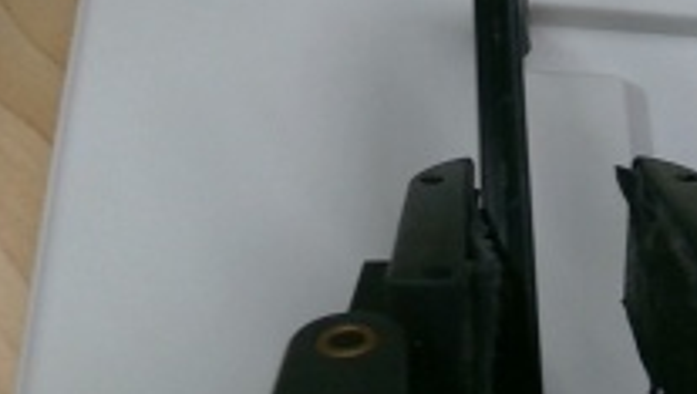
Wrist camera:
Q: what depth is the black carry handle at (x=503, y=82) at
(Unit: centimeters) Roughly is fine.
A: Maybe 11 cm.
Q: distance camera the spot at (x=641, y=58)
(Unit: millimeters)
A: It's 157 mm away.
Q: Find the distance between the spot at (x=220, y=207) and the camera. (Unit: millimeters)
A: Looks like 141 mm.
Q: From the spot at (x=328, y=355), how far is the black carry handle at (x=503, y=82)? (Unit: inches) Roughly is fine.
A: Roughly 2 in in a straight line.
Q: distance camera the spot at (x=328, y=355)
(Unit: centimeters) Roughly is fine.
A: Approximately 7 cm.
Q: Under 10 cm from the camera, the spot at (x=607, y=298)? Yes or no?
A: No
